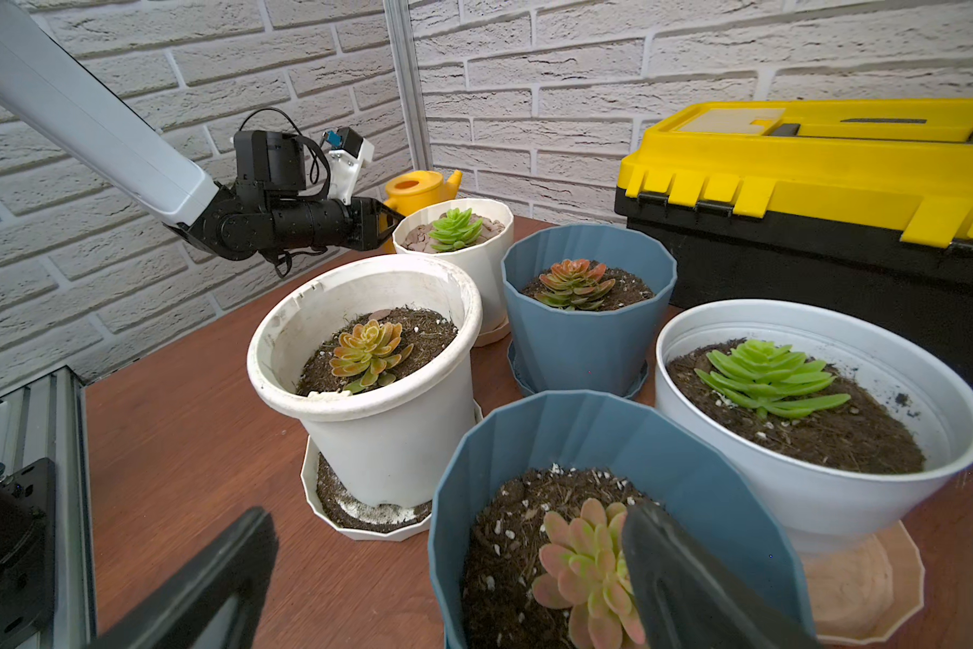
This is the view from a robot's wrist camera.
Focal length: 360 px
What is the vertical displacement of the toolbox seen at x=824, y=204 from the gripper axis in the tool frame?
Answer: up by 0.036m
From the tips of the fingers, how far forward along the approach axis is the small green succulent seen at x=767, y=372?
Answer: 0.114m
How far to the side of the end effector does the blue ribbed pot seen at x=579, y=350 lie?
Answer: right by 0.096m
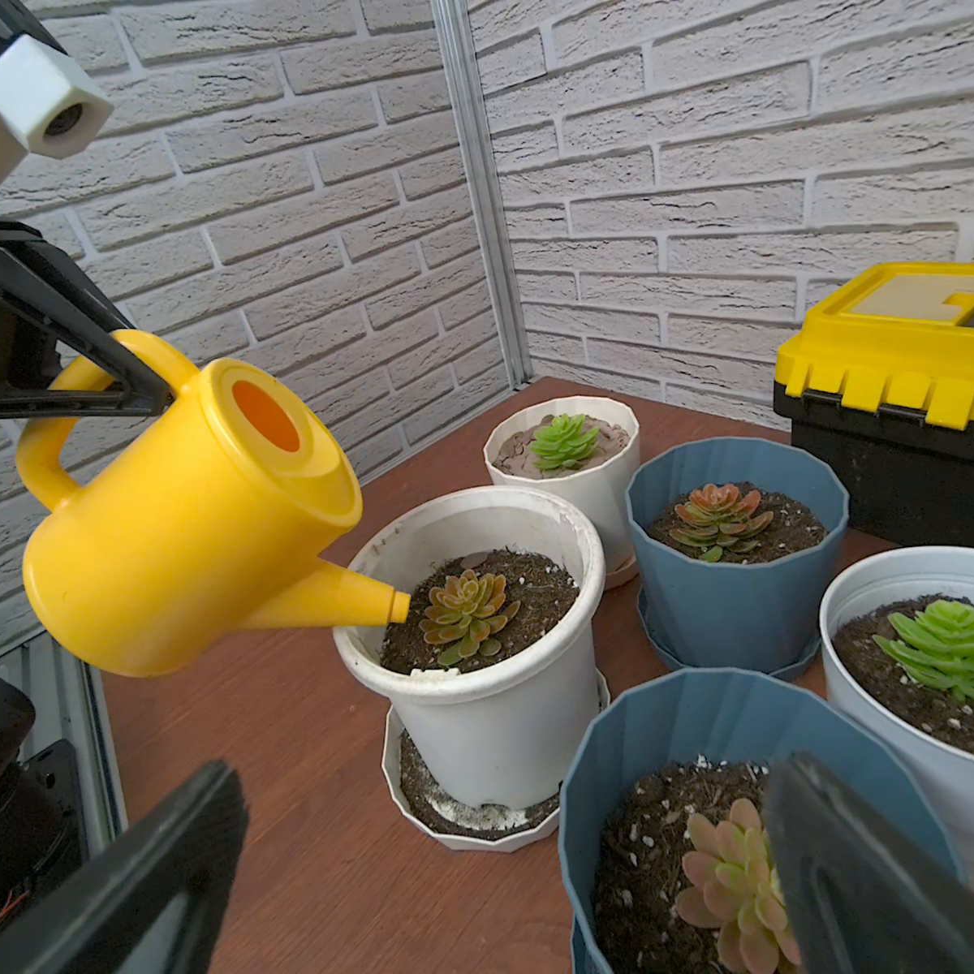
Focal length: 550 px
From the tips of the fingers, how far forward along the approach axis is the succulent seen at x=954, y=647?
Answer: 0.138m
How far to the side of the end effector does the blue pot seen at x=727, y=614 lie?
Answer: right by 0.133m
